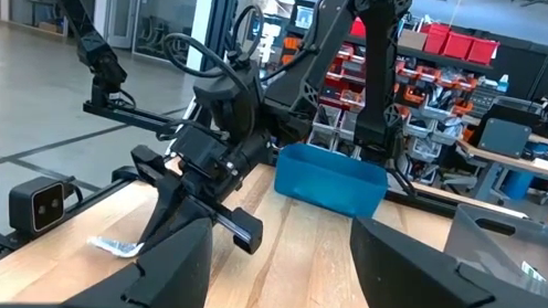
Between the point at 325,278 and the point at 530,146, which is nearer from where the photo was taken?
the point at 325,278

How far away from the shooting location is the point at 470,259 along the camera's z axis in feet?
1.502

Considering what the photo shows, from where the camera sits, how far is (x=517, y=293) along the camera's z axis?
0.064m

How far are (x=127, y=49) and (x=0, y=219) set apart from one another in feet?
13.567

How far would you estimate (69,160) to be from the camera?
232.1 centimetres

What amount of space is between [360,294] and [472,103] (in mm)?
2066

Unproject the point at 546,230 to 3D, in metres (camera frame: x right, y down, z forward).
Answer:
(0.379, 0.107, 0.522)

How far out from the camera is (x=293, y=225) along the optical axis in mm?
516

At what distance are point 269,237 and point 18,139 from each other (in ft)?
8.759

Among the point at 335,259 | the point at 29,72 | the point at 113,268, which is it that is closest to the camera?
the point at 113,268

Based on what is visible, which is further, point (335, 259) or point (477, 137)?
point (477, 137)

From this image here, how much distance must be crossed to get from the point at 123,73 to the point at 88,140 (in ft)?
7.333

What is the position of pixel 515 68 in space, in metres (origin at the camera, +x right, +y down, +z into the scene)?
(2.350, -0.828, 3.702)

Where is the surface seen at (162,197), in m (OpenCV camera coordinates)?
(-0.122, 0.047, 0.384)

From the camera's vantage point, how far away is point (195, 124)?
0.369 metres

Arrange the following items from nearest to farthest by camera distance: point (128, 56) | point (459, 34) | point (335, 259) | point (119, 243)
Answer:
point (119, 243), point (335, 259), point (459, 34), point (128, 56)

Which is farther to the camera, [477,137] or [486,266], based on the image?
[477,137]

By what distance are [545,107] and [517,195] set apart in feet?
2.940

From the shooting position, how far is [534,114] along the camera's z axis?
2.052 m

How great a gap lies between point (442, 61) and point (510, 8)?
8.551 ft

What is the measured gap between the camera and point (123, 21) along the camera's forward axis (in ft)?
16.369

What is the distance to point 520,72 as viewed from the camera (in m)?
3.696

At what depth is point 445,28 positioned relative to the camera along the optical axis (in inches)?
78.88
